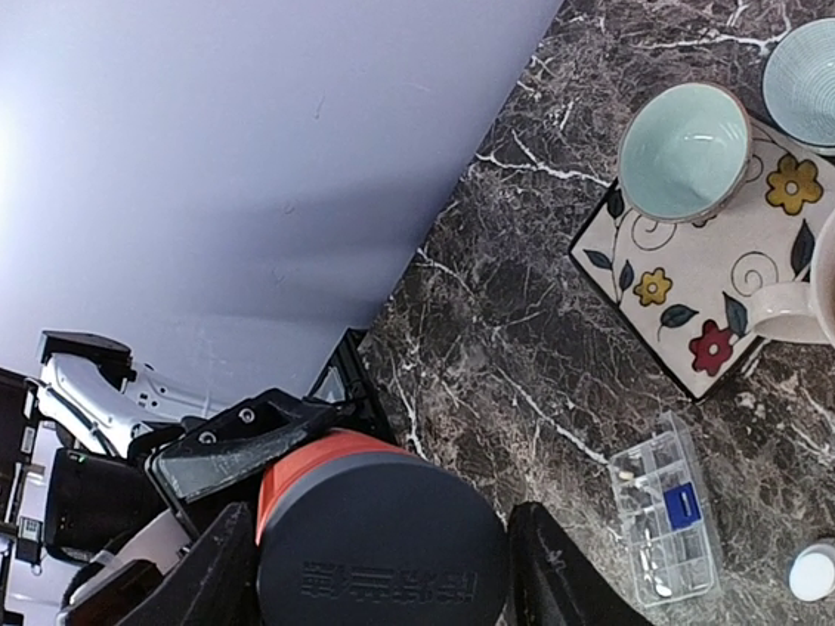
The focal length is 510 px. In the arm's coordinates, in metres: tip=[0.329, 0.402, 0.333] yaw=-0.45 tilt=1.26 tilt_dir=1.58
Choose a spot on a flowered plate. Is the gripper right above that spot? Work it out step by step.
Flowered plate: pixel (680, 282)
Going straight down, the gripper lands at: (768, 499)
Error right in the image ≈ -0.023 m
Error up in the image ≈ 0.184 m
Image right, in the arm's axes = (cos(yaw), sin(yaw)) = (cos(-0.45), sin(-0.45)) = (0.900, -0.435)
Image up, in the arm's axes = (-sin(yaw), cos(yaw)) = (0.435, 0.900)
Move = error right × image right + error up × image up = -0.023 × (0.900, -0.435) + 0.184 × (0.435, 0.900) = (0.059, 0.176) m
Goal = tip + move = (0.329, 0.402) + (0.059, 0.176) = (0.388, 0.578) m
Length of the move = √(0.059² + 0.176²) = 0.186 m
Lined up (within 0.02 m)? 0.186 ≥ 0.02, so no
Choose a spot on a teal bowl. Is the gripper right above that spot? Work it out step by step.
Teal bowl: pixel (686, 142)
Going straight down, the gripper lands at: (768, 499)
Error right in the image ≈ 0.038 m, after correcting for the viewing angle (in raw pixels, the point is left of the landing spot)
Error up in the image ≈ 0.276 m
Image right, in the arm's axes = (cos(yaw), sin(yaw)) = (cos(-0.45), sin(-0.45)) = (0.900, -0.435)
Image up, in the arm's axes = (-sin(yaw), cos(yaw)) = (0.435, 0.900)
Move = error right × image right + error up × image up = 0.038 × (0.900, -0.435) + 0.276 × (0.435, 0.900) = (0.154, 0.232) m
Goal = tip + move = (0.329, 0.402) + (0.154, 0.232) = (0.483, 0.634) m
Length of the move = √(0.154² + 0.232²) = 0.278 m
Lined up (within 0.02 m)? 0.278 ≥ 0.02, so no
